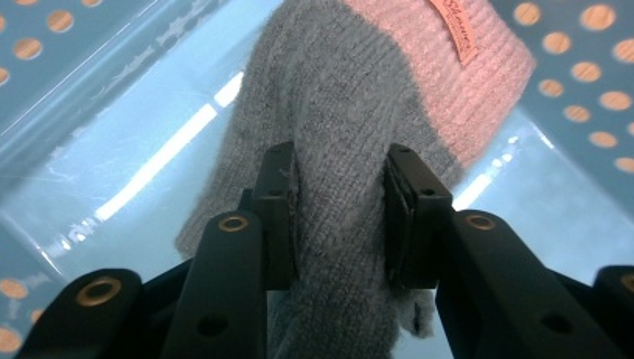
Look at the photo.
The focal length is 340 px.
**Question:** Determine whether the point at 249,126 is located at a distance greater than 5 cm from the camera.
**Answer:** Yes

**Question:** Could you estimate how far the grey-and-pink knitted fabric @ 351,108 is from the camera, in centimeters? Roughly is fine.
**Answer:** 10 cm

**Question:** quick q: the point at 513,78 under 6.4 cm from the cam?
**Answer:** No

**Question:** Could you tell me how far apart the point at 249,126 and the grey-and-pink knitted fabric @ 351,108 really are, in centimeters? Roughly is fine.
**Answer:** 4 cm

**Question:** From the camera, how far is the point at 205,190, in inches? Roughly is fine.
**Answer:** 5 in

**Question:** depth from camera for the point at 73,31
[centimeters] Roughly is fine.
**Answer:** 13 cm

